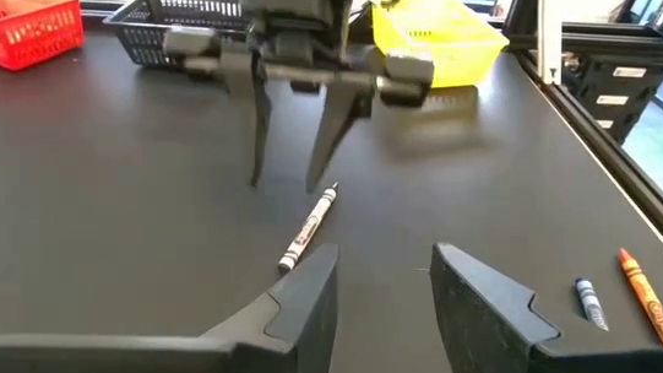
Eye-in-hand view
Is the surface at x=302, y=135 nearer than 20 inches to the camera or not? Write 1 for yes and 0 for no. 1
Give me the range from the camera to the grey-white crayon at x=308, y=228. In inches, please. 10.6
For this image, determine the depth of the surface at x=70, y=99. In inches, please. 15.6
What depth would a depth sensor at the camera report for the surface at x=386, y=22? In inches, please. 17.8
I want to know how far the surface at x=179, y=99 is from the camera. In inches, please. 16.0
Is the surface at x=530, y=187 more than 7 inches from where the picture was taken? Write 1 for yes and 0 for no. 1
How far is the grey-white crayon at x=308, y=228 away from the surface at x=530, y=187? In inches, please. 7.5
